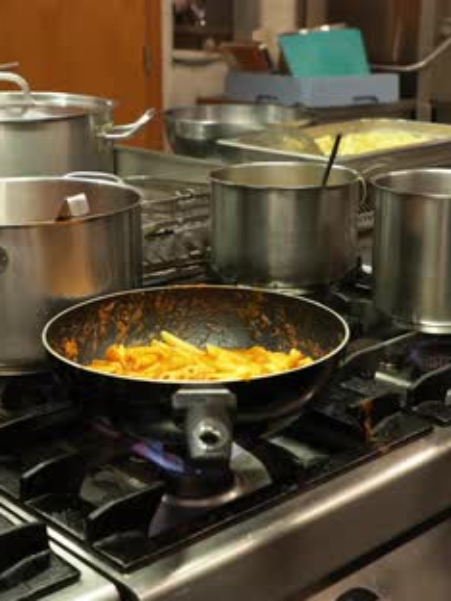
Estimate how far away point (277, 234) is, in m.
1.112
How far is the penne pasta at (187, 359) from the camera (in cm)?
88.0
